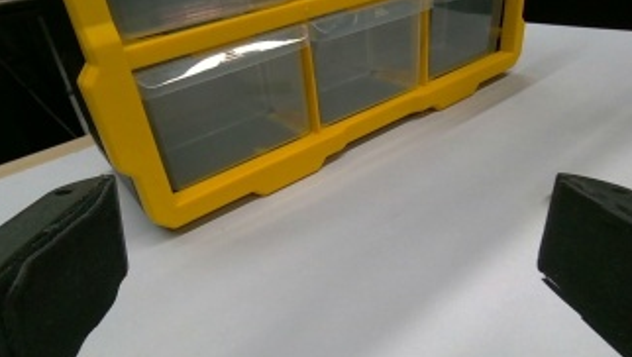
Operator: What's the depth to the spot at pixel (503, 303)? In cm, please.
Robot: approx. 20.1 centimetres
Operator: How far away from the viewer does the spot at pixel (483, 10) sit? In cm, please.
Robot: approx. 40.6 centimetres
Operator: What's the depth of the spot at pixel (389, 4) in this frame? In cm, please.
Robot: approx. 31.6 centimetres
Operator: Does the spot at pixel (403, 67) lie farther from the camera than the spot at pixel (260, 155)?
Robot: yes
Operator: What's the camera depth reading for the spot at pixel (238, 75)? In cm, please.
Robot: approx. 27.4 centimetres
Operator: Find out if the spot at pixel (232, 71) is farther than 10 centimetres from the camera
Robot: yes
